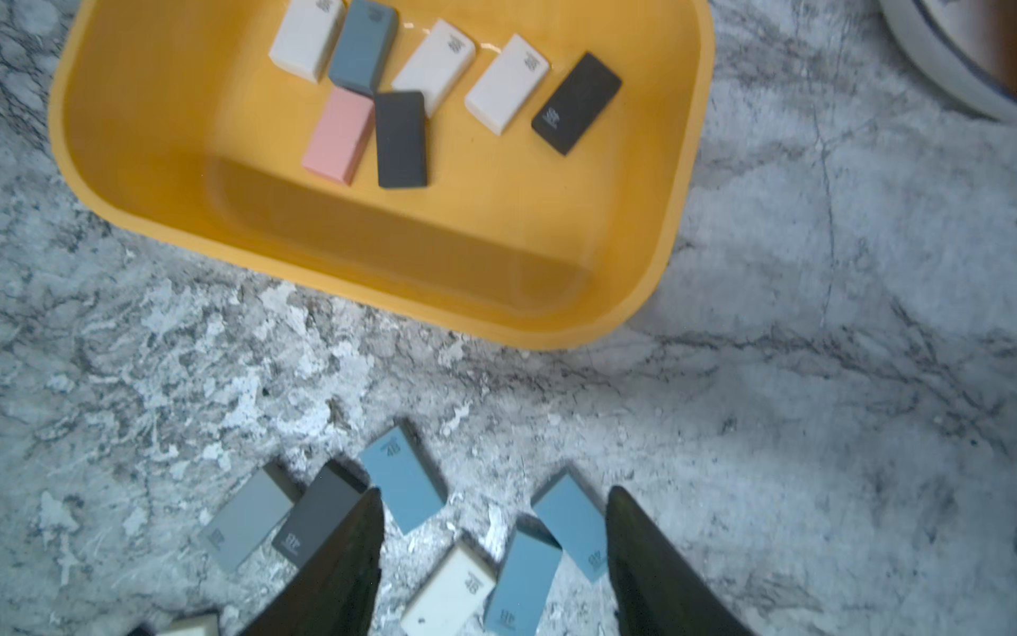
If the pink eraser at (340,135) were picked up and set down at the white eraser at (496,98), it would have traveled across the image to the right.
In the frame, the shallow yellow plastic tub at (520,255) relative to the blue eraser at (358,58) is on the right.
The way the shallow yellow plastic tub at (520,255) must go, vertically in the frame, to land at the blue eraser at (358,58) is up.
